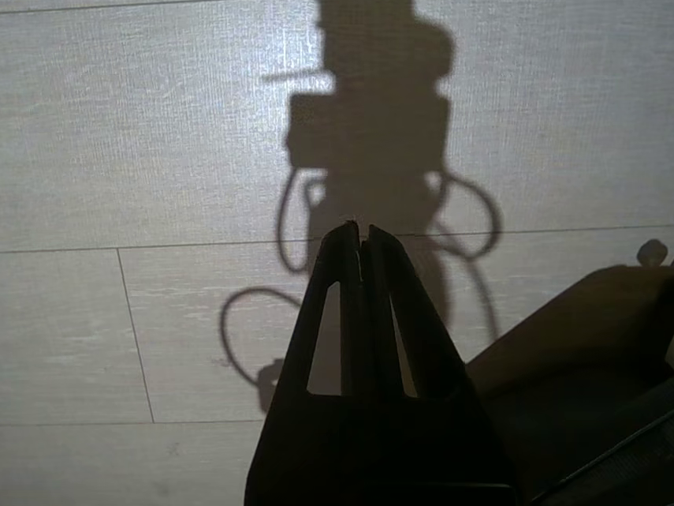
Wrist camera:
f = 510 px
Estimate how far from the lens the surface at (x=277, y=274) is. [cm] 47.2 centimeters
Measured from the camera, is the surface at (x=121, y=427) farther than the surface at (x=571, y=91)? yes
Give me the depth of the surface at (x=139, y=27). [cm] 39.6 centimeters
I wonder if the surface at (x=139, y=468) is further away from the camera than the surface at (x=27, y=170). yes
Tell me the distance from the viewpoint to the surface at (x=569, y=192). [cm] 45.2 centimeters
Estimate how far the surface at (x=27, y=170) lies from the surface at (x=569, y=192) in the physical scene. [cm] 47.3 centimeters
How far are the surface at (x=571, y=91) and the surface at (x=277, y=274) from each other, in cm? 29.2 centimeters
